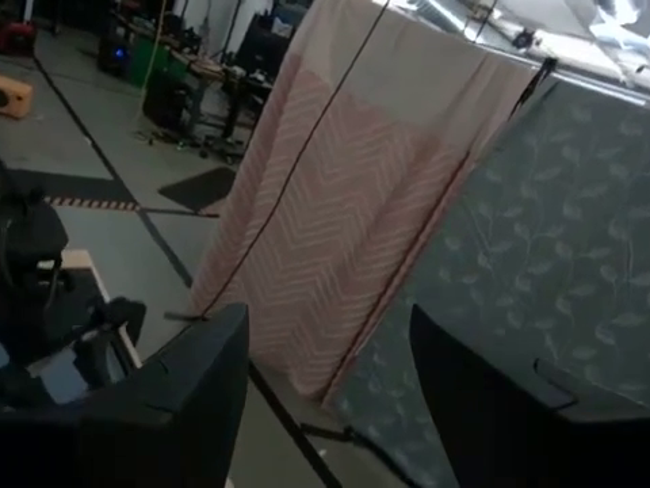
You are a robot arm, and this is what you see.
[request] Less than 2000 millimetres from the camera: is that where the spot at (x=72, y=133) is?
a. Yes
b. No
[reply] b. No
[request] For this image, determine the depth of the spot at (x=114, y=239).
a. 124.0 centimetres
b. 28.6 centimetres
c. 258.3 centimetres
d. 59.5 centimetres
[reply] c. 258.3 centimetres
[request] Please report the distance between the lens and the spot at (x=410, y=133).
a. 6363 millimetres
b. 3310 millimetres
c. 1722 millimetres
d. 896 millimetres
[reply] c. 1722 millimetres
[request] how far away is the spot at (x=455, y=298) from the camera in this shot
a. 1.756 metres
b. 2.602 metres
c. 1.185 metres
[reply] a. 1.756 metres
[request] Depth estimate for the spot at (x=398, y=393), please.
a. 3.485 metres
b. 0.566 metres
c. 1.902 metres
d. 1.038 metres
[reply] c. 1.902 metres
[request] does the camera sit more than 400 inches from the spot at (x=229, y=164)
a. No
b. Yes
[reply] a. No
